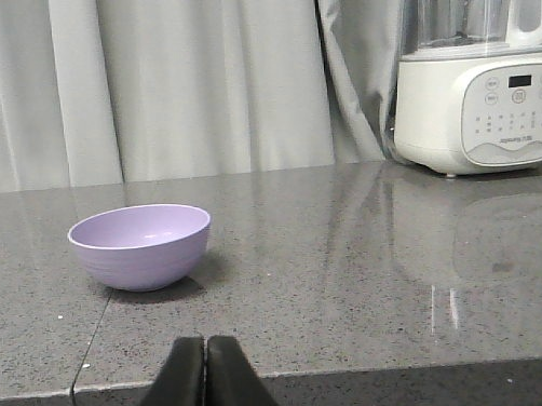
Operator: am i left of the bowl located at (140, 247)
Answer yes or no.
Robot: No
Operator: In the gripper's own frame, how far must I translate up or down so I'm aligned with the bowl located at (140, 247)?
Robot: Down: 3.6 inches
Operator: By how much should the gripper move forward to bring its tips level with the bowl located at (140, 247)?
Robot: About 12.3 inches
